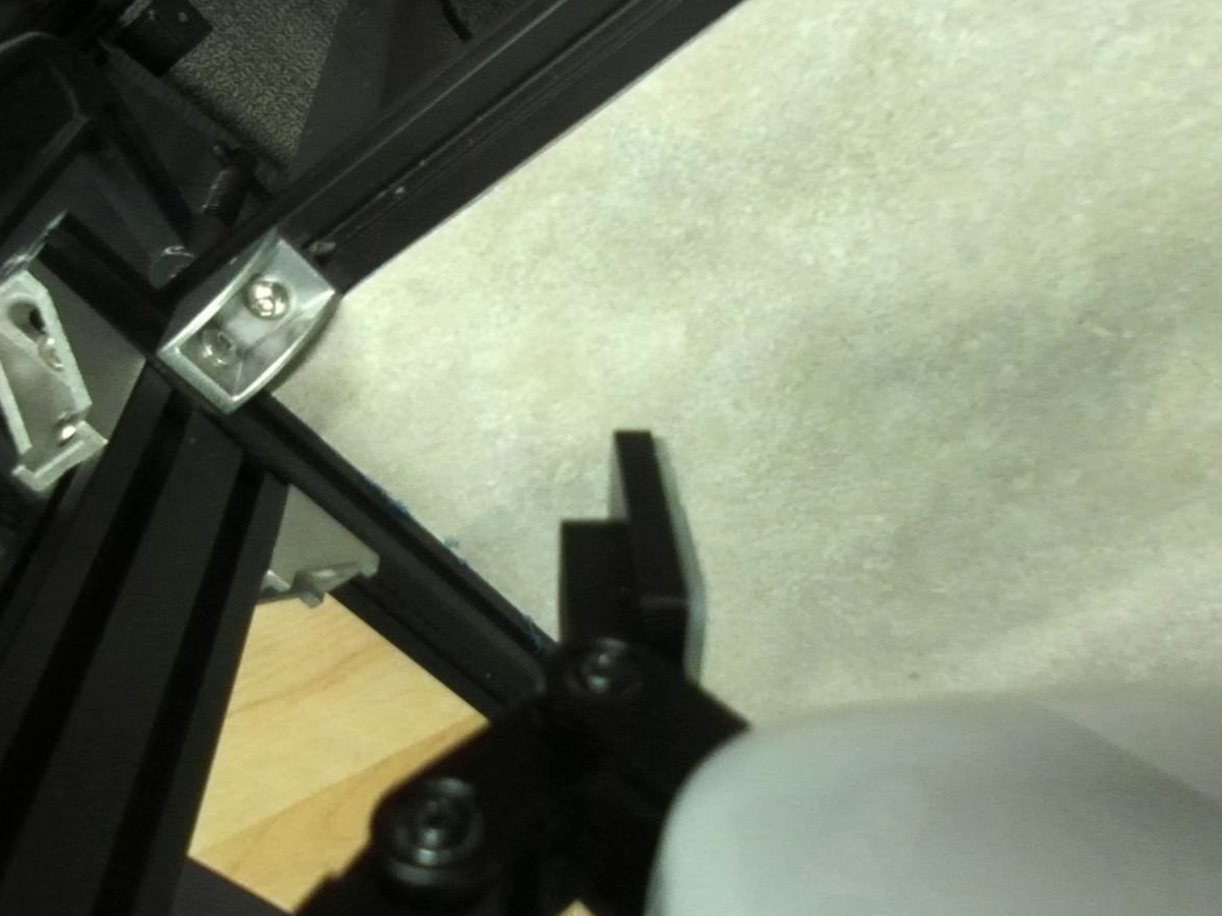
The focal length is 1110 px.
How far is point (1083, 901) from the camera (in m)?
0.067
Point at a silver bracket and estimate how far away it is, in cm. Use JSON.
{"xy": [256, 312], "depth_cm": 22.6}
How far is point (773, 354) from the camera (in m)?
0.241
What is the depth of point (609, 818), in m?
0.105
